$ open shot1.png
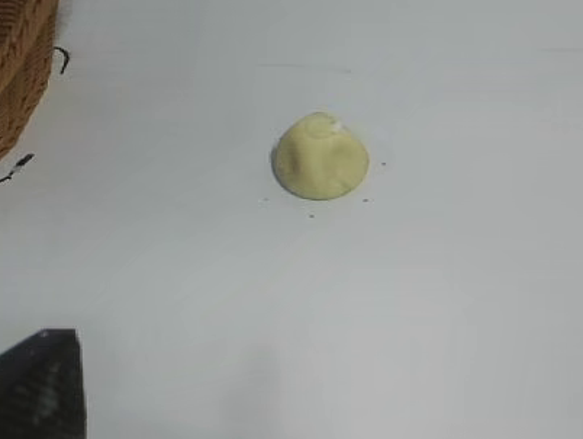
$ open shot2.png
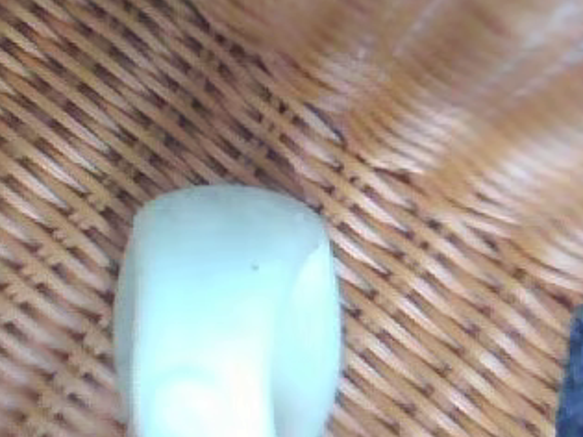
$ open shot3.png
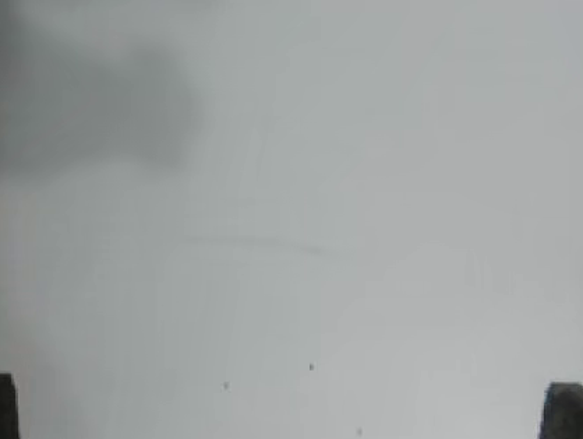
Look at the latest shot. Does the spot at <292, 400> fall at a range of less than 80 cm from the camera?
yep
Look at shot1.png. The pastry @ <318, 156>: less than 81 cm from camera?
yep
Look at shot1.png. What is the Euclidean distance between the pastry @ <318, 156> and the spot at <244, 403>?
15.7 cm
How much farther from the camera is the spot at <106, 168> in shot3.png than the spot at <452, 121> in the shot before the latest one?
20.2 cm
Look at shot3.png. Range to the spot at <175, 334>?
38.8 cm
